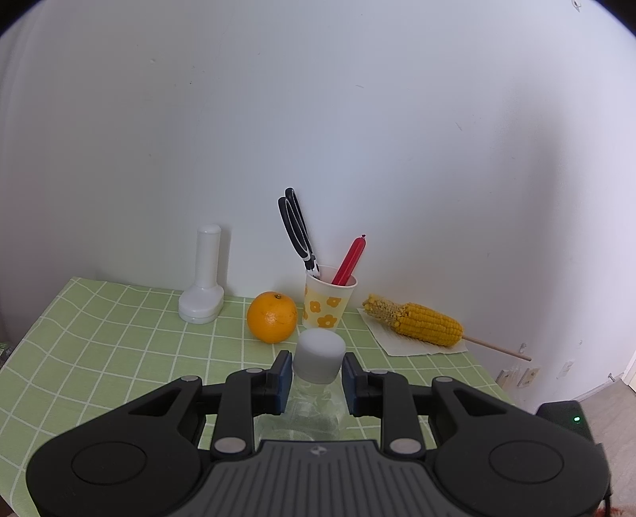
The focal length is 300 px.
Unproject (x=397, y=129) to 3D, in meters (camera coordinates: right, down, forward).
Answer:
(0.121, -0.240, 0.396)

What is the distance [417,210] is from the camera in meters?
0.459

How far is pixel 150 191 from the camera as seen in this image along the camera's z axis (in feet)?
1.195

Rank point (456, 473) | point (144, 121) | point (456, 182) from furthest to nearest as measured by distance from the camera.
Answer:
point (456, 182), point (144, 121), point (456, 473)

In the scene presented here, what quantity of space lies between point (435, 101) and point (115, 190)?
50.9 cm

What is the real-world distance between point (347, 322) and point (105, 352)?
1.146 ft

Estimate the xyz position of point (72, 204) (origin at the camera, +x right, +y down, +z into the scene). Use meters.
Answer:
(-0.379, -0.130, 0.336)

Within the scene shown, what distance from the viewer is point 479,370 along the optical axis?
0.411 metres

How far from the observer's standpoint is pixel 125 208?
1.195 feet

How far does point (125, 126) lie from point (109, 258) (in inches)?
8.01

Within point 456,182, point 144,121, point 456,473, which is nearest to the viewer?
point 456,473

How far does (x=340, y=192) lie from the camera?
424mm

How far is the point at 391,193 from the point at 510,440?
16.99 inches

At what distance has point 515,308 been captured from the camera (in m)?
0.612

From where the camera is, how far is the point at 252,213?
0.412 metres

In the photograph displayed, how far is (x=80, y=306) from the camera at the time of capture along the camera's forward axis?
0.308 metres

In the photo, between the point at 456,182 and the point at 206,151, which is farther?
the point at 456,182

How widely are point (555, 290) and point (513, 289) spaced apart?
20.7cm

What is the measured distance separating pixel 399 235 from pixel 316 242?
0.139 metres

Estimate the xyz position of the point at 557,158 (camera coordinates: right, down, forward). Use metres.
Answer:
(0.543, -0.293, 0.463)

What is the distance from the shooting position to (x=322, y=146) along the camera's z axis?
1.279ft

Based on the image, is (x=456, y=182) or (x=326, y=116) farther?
(x=456, y=182)

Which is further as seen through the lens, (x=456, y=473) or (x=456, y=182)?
(x=456, y=182)
